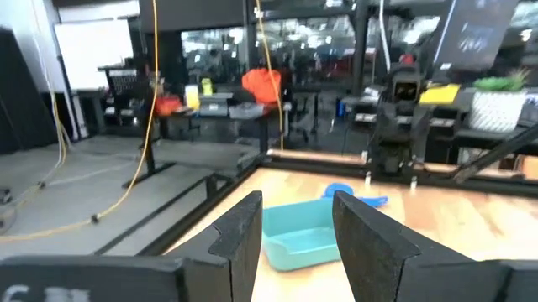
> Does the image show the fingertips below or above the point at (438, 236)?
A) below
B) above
B
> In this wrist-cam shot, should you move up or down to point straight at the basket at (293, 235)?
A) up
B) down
B
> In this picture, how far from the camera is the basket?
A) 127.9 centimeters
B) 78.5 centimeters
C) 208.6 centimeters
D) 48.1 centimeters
D
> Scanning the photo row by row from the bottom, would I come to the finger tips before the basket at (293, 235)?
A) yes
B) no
B
